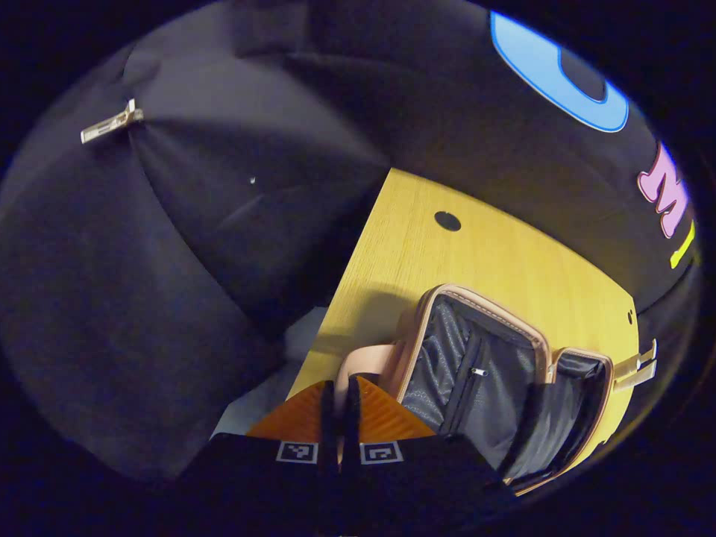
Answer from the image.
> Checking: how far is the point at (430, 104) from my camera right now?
Close to 0.255 meters.
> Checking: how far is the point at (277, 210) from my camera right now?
Close to 0.404 meters.
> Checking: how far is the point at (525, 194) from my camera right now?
Close to 0.363 meters.
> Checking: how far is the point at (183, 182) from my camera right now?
Close to 0.258 meters.
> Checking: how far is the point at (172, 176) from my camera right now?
Close to 0.238 meters.
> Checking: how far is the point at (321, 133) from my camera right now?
Close to 0.324 meters.
